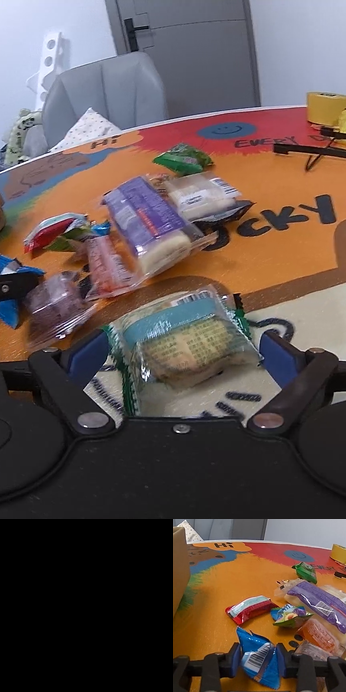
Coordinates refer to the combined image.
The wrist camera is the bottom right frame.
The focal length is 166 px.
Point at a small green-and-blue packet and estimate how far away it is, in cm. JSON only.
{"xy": [289, 616], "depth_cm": 19.3}
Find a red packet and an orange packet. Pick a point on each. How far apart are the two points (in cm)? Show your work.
Red packet: at (249, 609), depth ≈ 20.8 cm
Orange packet: at (319, 634), depth ≈ 18.4 cm
Difference across the image ≈ 8.8 cm
Depth difference = 20.8 − 18.4 = 2.4 cm
Straight-line distance = √(difference across the image² + depth difference²) = √(8.8² + 2.4²) = 9.1 cm
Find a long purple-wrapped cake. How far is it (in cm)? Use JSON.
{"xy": [322, 608], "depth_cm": 21.2}
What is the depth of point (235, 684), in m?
0.140
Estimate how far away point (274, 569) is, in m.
0.360
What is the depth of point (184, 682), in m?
0.075
